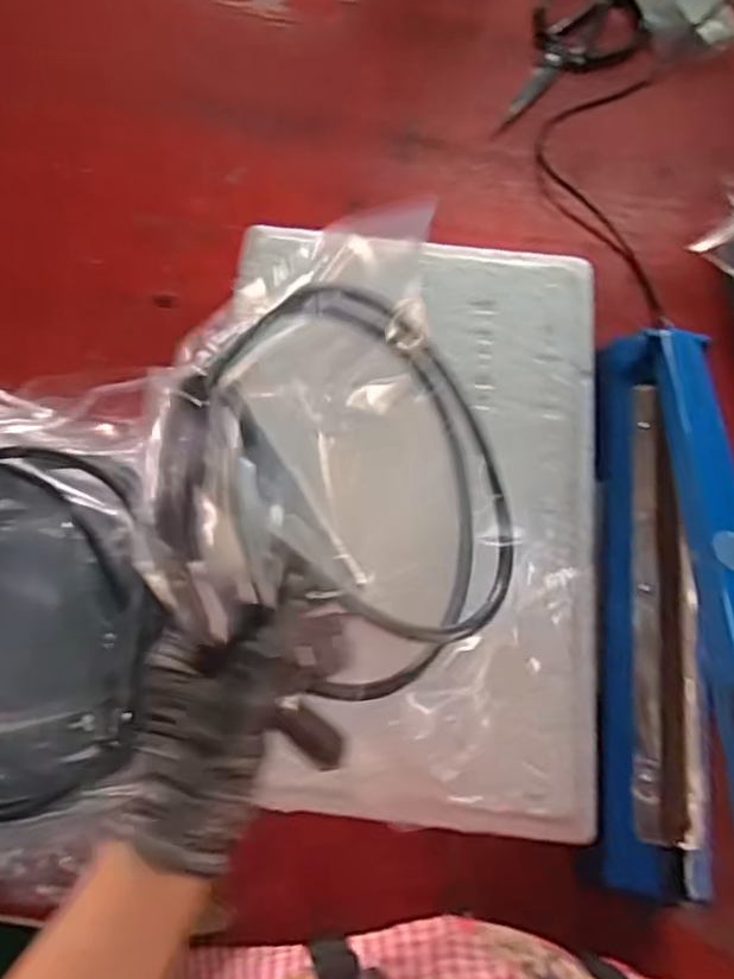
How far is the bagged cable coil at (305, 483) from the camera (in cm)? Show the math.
Opposite edges: (337, 223), (337, 702)
Real size ≈ 26.2 cm
Size in pixels = 702 - 223 = 479 px
Focal length ≈ 790 px
Distance from the camera = focal length · real size / size in pixels = 790 · 26.2 / 479 = 43.2 cm
